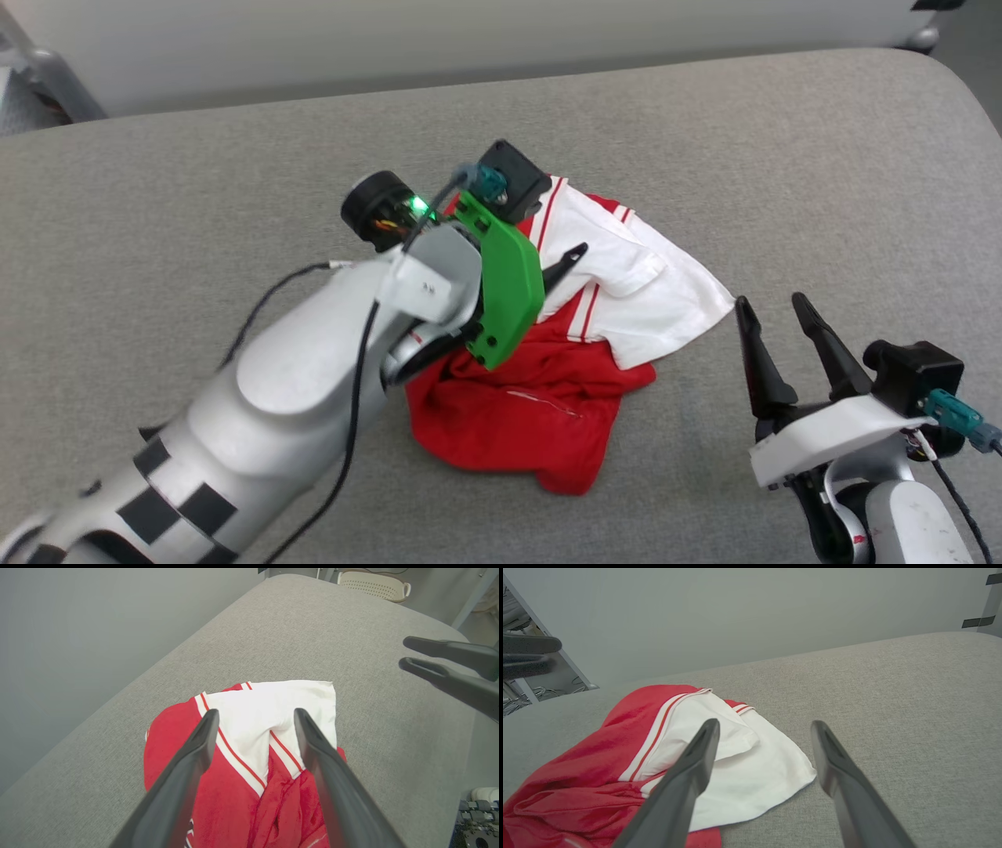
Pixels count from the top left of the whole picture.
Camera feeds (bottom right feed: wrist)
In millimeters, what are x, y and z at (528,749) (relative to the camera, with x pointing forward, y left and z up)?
(367, 364, -69)

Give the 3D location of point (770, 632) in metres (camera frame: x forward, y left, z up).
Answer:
(0.598, -0.047, 0.197)

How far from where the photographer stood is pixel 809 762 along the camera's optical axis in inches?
8.44

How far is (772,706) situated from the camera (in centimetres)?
30.2

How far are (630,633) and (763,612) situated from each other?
1.316ft

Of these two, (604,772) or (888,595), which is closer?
(604,772)

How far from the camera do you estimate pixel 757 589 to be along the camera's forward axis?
53.3 cm

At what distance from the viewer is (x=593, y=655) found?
75.6 centimetres

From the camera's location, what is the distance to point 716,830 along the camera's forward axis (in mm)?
188

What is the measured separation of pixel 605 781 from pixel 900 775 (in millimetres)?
274

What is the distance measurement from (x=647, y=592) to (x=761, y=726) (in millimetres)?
528

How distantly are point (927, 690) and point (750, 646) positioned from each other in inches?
17.82

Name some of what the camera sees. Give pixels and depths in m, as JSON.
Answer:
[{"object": "shirt", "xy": [598, 758], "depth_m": 0.235}]

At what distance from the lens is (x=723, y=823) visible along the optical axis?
18.9 cm

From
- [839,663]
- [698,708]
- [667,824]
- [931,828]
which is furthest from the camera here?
[839,663]

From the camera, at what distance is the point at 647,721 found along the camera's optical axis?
0.270 meters

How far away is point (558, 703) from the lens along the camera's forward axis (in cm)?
49.8
